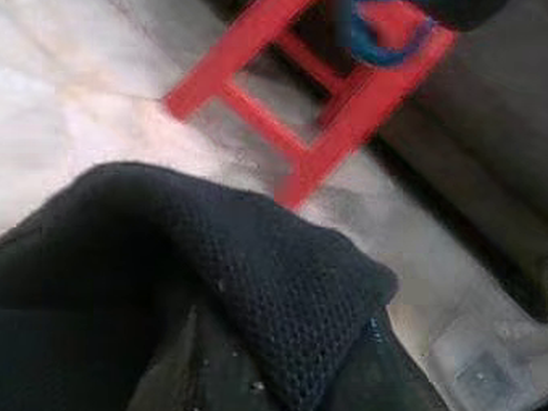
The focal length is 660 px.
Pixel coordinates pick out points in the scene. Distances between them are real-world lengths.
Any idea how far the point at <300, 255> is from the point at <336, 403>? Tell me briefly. Best guess: 2.0 centimetres.
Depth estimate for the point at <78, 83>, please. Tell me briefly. I'd say 109.0 centimetres.
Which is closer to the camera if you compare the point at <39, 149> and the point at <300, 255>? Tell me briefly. The point at <300, 255> is in front.
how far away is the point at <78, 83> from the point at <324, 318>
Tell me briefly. Just about 109.7 centimetres.
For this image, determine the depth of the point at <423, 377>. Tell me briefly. Looks like 7.3 centimetres.
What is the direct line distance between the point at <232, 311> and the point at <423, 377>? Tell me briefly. Estimated: 2.2 centimetres.
